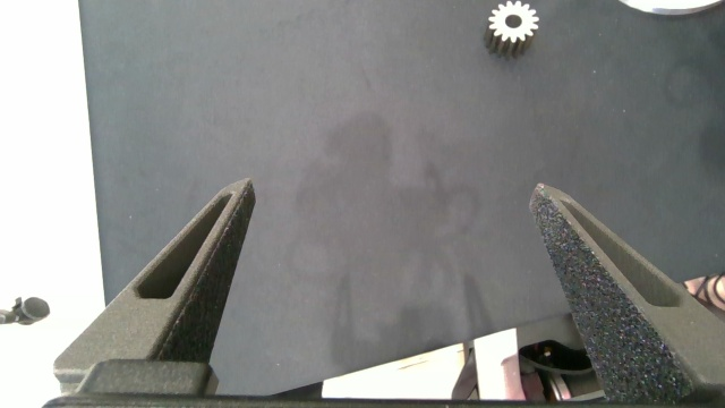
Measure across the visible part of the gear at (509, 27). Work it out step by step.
True size ≈ 3.8 cm
Edge pixels: (490, 23), (532, 33)
Apparent size = √((532 - 490)² + (33 - 23)²) = 43 px
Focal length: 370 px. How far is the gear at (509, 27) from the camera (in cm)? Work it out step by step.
Distance = focal length × true size / apparent size = 370 × 3.8 / 43 = 32.7 cm
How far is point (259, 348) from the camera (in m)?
0.314
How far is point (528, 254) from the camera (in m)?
0.305
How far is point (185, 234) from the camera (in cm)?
9.2
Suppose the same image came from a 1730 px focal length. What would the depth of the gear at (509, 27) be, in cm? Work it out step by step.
Distance = focal length × true size / apparent size = 1730 × 3.8 / 43 = 152.9 cm
